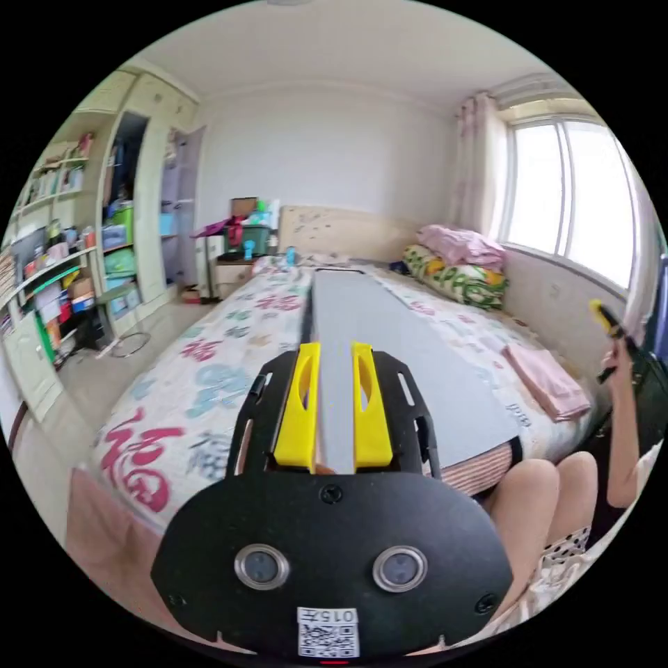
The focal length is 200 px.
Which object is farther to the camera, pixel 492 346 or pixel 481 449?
pixel 492 346

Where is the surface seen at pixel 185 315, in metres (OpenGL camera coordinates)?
(-2.289, 0.389, -2.421)

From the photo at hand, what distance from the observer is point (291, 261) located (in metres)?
2.587

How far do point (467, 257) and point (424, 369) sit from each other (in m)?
1.930

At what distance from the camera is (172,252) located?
2.842 metres

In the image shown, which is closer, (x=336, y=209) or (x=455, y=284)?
(x=455, y=284)

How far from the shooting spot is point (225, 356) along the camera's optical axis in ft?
2.462

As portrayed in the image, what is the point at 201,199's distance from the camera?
100.17 inches

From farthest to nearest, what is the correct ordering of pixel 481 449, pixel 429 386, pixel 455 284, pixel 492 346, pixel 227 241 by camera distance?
pixel 227 241 > pixel 455 284 > pixel 492 346 > pixel 429 386 > pixel 481 449

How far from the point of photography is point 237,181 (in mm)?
2510

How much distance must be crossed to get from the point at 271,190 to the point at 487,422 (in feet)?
12.937

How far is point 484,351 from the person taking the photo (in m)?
1.011

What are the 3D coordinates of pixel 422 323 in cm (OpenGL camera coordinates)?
(53.1, 11.2, -114.5)

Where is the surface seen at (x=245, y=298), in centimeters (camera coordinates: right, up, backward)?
(-69.9, 32.8, -137.7)

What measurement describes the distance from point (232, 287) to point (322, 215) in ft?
6.143

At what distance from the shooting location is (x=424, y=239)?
2.569m

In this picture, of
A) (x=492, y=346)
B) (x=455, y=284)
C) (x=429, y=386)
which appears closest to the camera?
(x=429, y=386)

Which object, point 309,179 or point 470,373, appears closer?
point 470,373

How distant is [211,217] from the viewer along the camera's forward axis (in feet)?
8.982

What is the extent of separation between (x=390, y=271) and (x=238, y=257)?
239.4 cm

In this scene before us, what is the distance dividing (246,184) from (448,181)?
144.22 inches

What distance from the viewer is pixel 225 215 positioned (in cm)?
275.8

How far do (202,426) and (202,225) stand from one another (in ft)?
13.028
